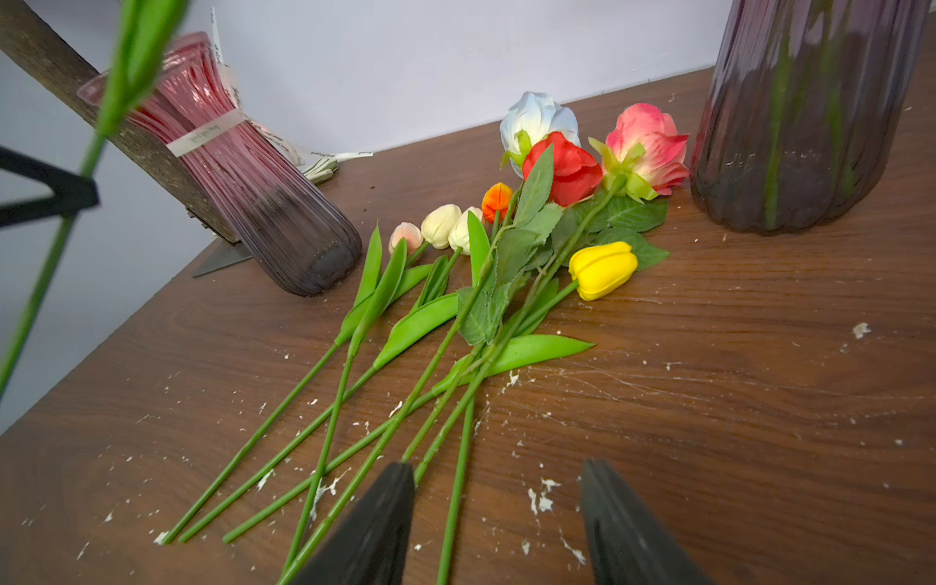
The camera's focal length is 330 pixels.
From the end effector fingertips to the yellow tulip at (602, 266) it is 16.5 centimetres.
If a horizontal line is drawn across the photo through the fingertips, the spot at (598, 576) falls below it.
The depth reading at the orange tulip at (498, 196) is 31.4 centimetres.
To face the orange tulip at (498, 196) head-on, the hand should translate 1.4 centimetres to the right and 2.5 centimetres up.
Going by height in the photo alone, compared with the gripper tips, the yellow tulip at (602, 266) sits higher.
